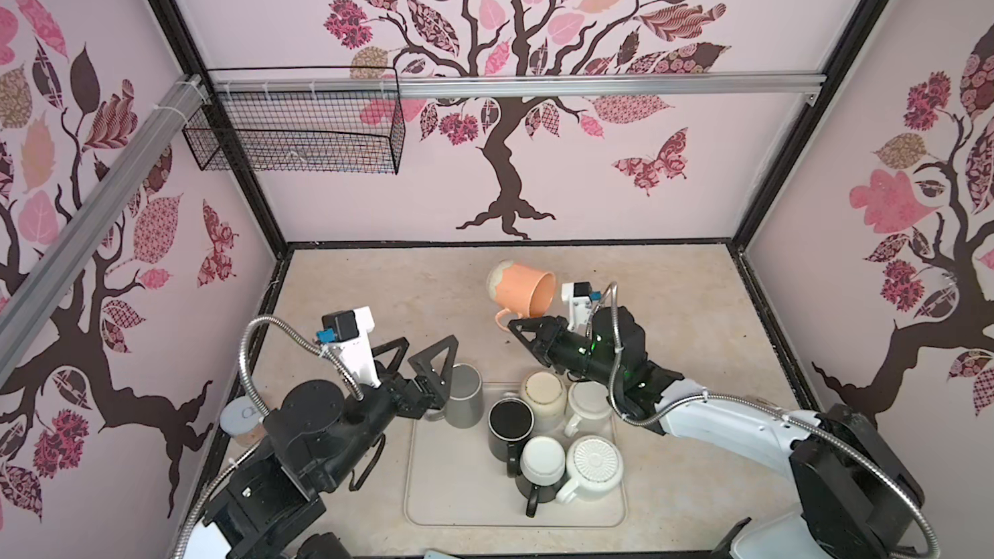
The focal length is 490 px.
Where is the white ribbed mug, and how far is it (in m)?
(595, 462), 0.798 m
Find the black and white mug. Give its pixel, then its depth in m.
(543, 462), 0.787 m
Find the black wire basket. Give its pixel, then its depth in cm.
(280, 122), 97.4 cm
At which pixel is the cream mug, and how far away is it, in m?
(546, 390), 0.875 m
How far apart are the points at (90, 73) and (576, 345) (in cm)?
80.1
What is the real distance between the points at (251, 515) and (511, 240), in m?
0.927
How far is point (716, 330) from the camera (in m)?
1.075
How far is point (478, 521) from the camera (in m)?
0.807
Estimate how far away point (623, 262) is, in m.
1.206
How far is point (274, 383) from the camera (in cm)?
98.1
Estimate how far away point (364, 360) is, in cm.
53.8
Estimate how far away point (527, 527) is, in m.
0.804
